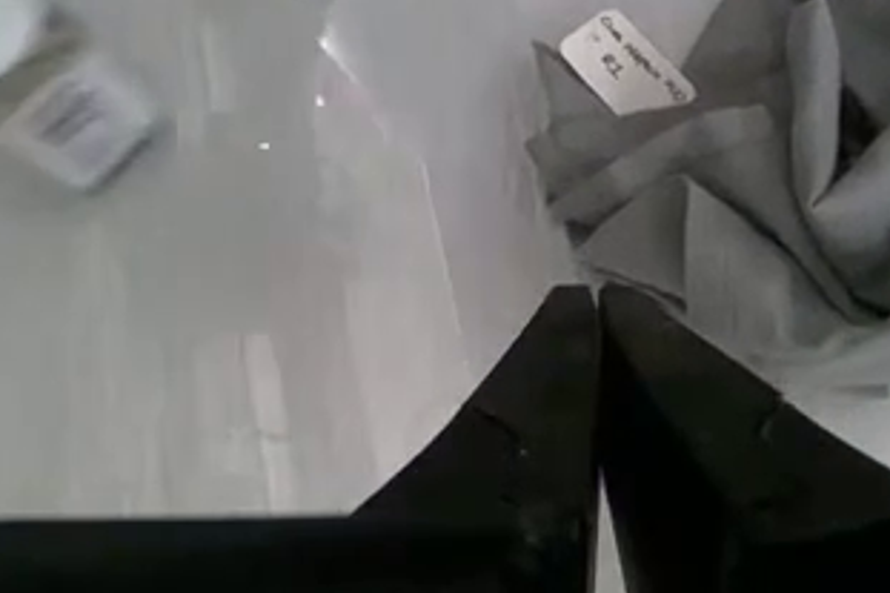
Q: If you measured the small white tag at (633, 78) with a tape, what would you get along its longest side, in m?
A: 0.045 m.
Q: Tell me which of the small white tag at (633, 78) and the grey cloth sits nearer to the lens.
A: The grey cloth.
